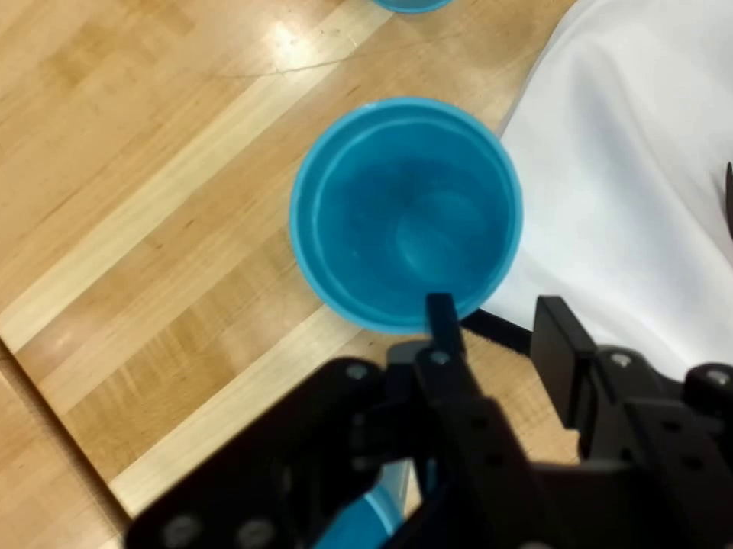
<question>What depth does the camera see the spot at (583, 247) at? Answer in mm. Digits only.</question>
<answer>301</answer>
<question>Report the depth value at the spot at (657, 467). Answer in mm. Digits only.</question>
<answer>84</answer>
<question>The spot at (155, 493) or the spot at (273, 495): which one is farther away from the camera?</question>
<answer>spot at (155, 493)</answer>
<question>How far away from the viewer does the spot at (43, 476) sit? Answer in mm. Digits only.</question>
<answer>371</answer>
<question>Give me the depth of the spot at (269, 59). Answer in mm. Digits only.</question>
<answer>341</answer>
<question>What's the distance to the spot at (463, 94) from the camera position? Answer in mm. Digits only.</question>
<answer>318</answer>
